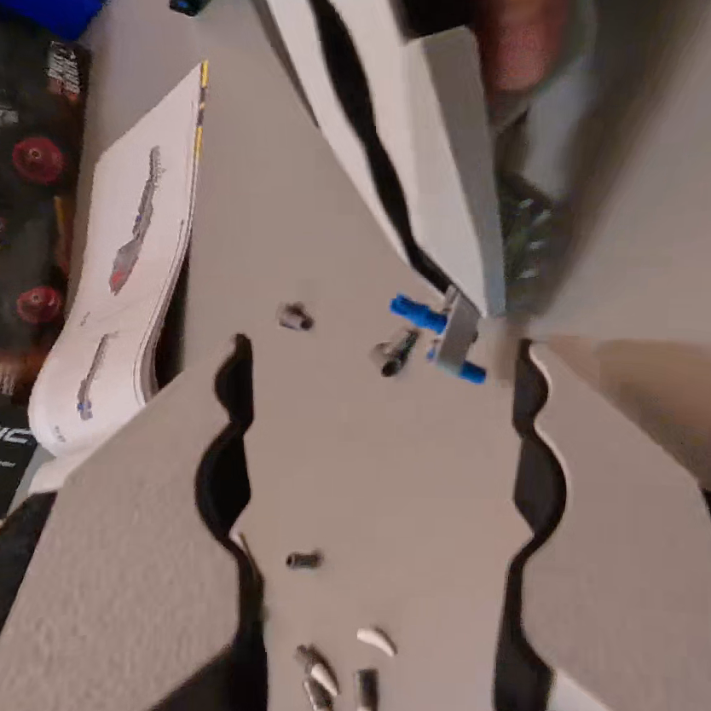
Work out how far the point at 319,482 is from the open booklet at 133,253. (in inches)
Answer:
8.1 in
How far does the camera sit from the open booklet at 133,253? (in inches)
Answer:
14.9 in
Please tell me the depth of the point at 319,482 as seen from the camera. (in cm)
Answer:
22.8 cm
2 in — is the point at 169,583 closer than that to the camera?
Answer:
No
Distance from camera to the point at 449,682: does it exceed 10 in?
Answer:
No
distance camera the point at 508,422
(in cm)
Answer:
17.7 cm
